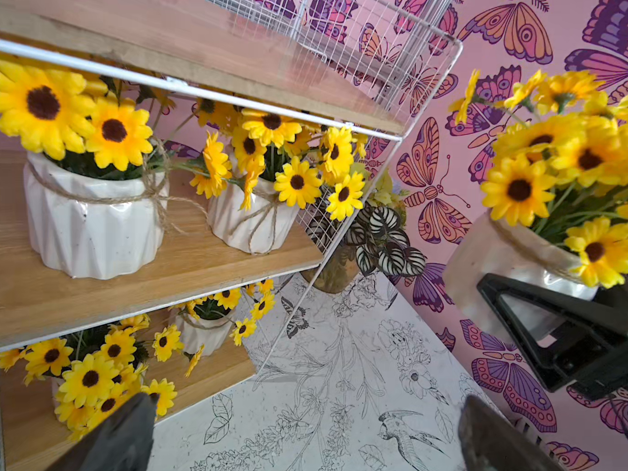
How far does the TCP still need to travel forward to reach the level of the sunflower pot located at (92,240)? Roughly 11.5 centimetres ahead of the tips.
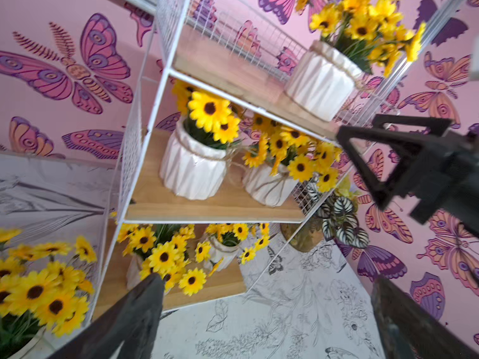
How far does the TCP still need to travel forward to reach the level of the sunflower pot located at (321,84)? Roughly 23.9 centimetres ahead of the tips.
